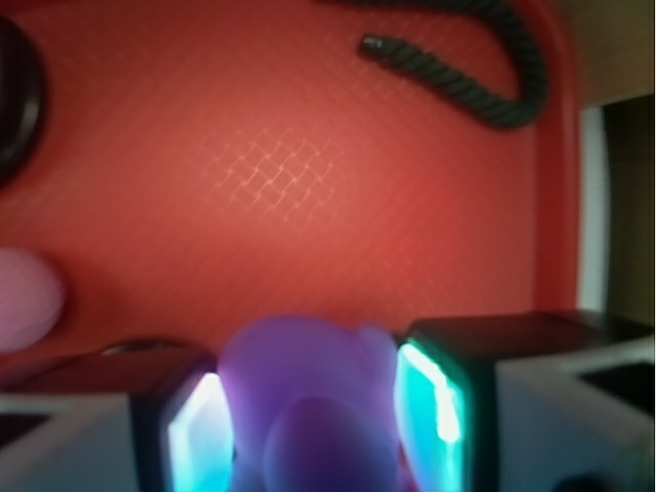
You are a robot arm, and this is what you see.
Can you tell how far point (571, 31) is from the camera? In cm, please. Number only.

15.8

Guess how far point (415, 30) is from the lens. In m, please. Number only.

0.160

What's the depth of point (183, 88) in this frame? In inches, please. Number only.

5.8

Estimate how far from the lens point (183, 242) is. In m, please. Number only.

0.154

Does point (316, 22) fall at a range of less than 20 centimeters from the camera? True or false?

true

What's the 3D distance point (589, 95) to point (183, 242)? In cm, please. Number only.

21.6

